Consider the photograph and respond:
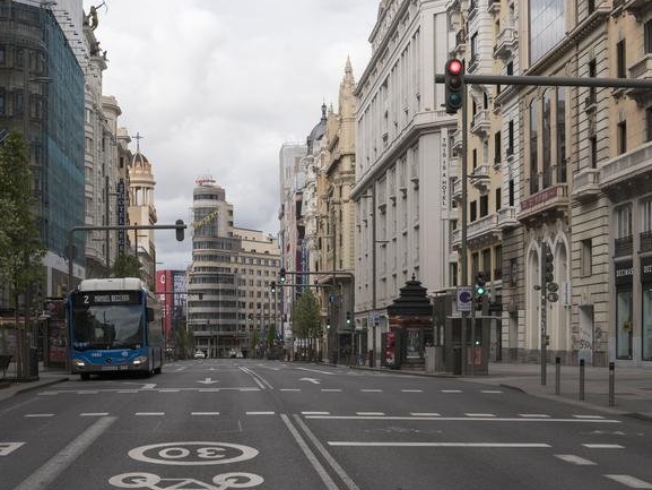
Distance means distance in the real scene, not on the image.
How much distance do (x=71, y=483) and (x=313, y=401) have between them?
1298 cm

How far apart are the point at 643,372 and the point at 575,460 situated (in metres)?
25.3

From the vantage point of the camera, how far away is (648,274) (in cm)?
4197

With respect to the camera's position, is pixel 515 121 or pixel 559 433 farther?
pixel 515 121

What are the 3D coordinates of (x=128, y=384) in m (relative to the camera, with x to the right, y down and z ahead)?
(-5.65, 3.97, 33.79)

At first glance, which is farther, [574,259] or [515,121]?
[515,121]

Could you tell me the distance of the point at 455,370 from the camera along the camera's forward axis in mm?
39220

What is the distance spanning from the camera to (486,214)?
65.5 metres

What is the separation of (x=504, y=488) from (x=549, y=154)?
4268 cm

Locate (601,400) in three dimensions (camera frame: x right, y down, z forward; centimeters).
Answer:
(572, 321, 2450)

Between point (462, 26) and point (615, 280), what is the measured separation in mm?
30171

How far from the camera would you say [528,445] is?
15.3 m

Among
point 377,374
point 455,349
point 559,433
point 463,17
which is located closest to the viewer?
point 559,433

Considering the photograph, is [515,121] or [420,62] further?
[420,62]

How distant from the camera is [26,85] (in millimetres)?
34612

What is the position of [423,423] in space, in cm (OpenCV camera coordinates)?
(152, 280, 1853)

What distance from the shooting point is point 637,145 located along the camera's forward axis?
42757 millimetres

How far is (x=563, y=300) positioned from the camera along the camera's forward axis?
5136 cm

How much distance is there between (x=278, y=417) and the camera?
64.6 feet

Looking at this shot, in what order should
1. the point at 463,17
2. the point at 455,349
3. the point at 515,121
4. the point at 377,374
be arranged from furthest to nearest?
1. the point at 463,17
2. the point at 515,121
3. the point at 377,374
4. the point at 455,349

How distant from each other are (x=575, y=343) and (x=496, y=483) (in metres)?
38.7

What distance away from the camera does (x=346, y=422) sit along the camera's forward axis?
18.6 metres

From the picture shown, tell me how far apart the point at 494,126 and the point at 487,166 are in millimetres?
2293
